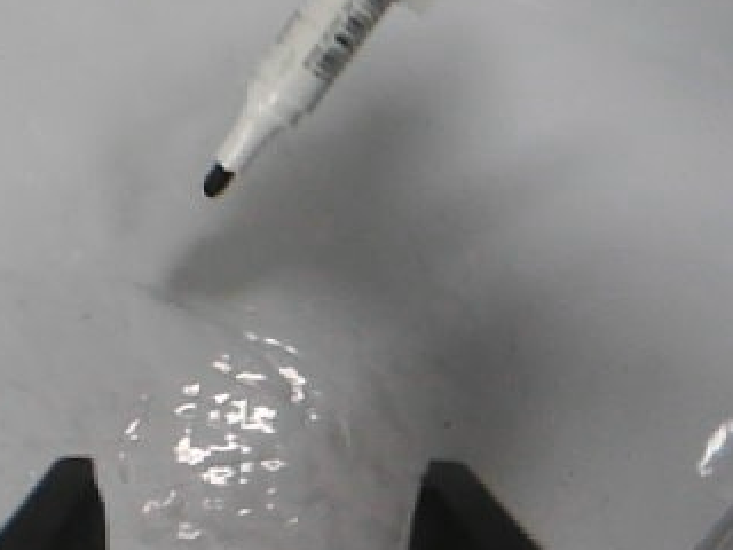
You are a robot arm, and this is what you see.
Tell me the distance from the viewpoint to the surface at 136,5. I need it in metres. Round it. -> approx. 0.27 metres
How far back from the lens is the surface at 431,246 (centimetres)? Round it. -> approx. 31 centimetres
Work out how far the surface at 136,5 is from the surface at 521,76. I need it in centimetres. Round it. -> approx. 15 centimetres
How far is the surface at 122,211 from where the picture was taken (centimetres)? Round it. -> approx. 25 centimetres
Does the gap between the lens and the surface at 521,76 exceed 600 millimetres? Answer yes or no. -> no
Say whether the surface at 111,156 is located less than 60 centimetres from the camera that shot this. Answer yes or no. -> yes
